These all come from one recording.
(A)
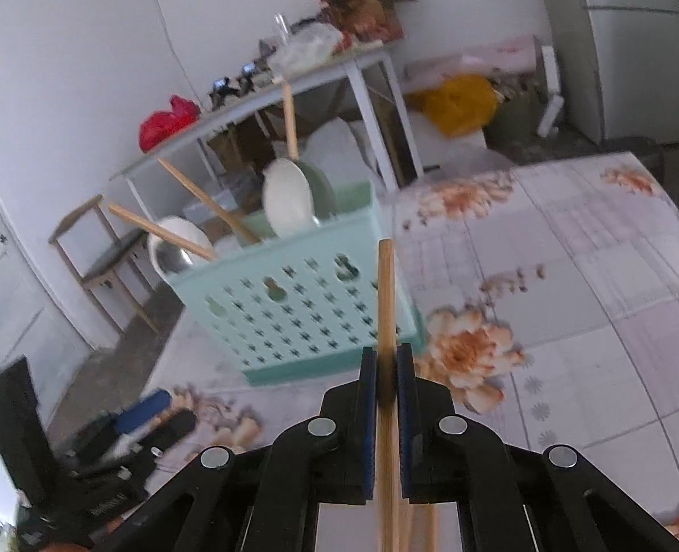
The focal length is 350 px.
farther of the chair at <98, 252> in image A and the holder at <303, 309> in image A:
The chair.
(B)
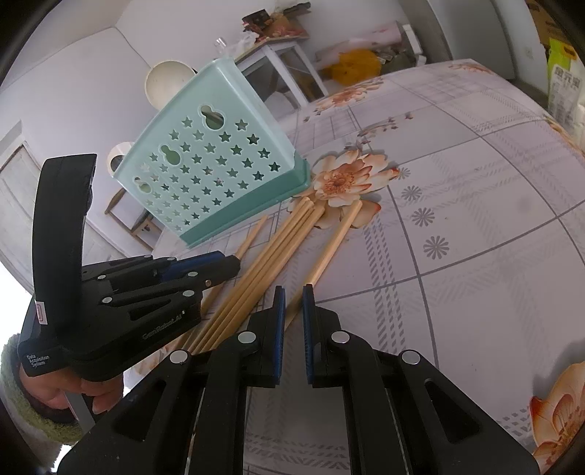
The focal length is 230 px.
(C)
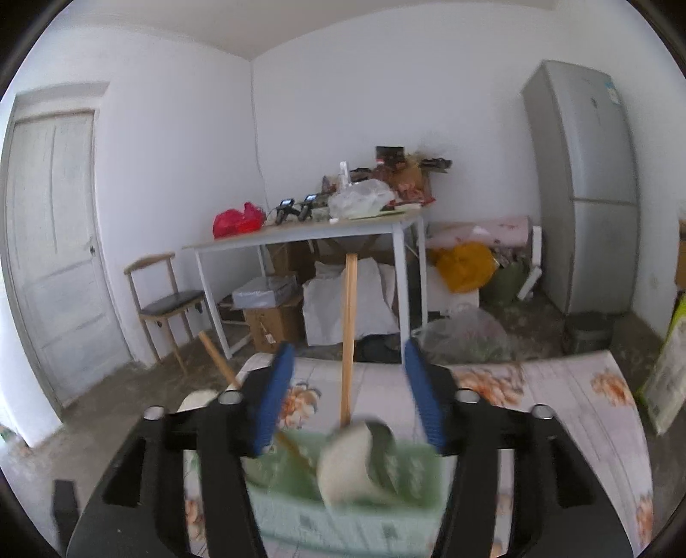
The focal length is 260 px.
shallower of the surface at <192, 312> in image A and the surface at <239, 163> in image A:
The surface at <192, 312> in image A.
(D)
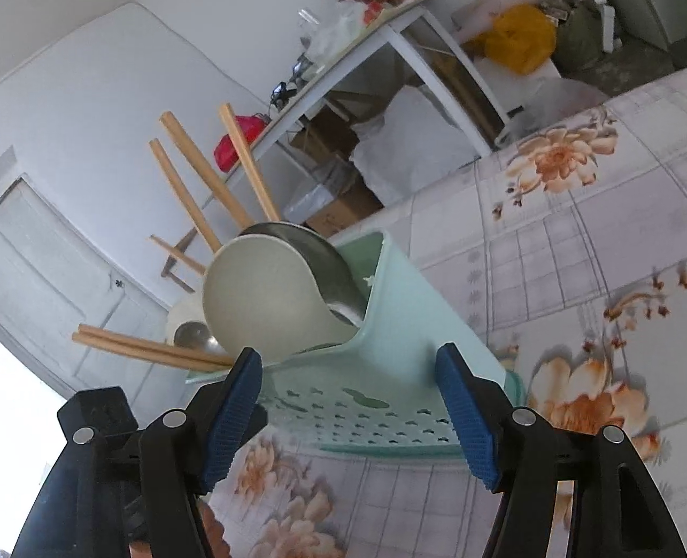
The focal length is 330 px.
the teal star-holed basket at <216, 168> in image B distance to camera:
212 millimetres.
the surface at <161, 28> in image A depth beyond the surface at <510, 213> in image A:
1584 millimetres.
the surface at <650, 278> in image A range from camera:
241 millimetres.
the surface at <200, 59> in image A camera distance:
2123 millimetres.
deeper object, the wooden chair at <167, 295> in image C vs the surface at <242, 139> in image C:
The surface at <242, 139> in image C.
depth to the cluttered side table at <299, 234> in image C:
1012 millimetres.
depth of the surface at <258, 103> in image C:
2216 millimetres.
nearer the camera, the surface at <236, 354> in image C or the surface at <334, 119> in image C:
The surface at <236, 354> in image C.
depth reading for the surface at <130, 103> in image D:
1729 millimetres.
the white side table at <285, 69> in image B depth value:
768 millimetres.
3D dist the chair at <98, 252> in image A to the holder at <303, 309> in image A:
2019 millimetres.
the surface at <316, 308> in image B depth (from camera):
104 millimetres.
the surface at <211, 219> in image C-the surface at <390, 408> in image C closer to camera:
The surface at <390, 408> in image C.
